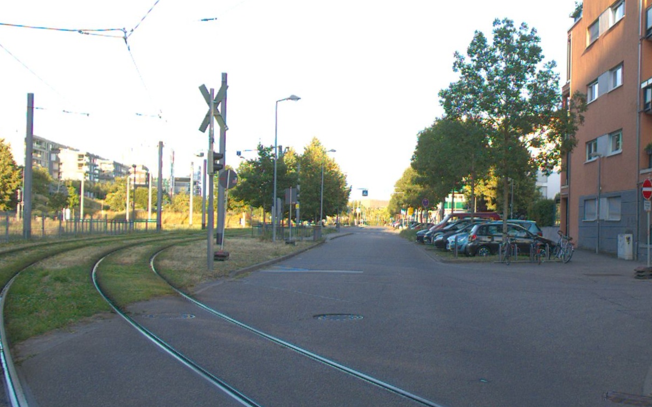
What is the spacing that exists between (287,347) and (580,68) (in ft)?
127

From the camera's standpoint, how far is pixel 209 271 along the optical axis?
2209 cm

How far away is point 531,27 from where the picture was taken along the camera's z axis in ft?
112

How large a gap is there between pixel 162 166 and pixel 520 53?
125 ft

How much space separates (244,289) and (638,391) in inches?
424

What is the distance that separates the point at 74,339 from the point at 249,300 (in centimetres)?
527

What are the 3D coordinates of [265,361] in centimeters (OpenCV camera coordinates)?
(-64, 159, 937)

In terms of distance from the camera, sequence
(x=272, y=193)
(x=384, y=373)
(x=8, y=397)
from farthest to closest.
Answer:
(x=272, y=193)
(x=384, y=373)
(x=8, y=397)

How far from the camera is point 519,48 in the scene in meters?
34.5

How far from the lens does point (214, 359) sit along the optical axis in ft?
30.7

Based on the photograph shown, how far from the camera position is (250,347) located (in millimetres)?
10150

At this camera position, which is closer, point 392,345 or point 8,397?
point 8,397

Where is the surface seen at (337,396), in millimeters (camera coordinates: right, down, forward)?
(102, 1588, 7557)

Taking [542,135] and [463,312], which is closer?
[463,312]

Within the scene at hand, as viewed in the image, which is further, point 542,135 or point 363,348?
point 542,135

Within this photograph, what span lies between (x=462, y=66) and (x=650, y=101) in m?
7.42

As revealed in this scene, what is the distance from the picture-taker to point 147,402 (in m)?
7.22

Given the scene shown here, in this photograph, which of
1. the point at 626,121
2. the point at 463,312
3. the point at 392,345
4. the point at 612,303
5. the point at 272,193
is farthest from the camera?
the point at 272,193

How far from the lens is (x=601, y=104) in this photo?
40.8 m

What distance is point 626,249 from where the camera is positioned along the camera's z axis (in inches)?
1375

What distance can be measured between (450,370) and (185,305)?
6.76 m

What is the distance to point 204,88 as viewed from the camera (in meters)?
23.5

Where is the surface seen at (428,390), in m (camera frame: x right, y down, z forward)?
(0.92, 1.61, 7.85)
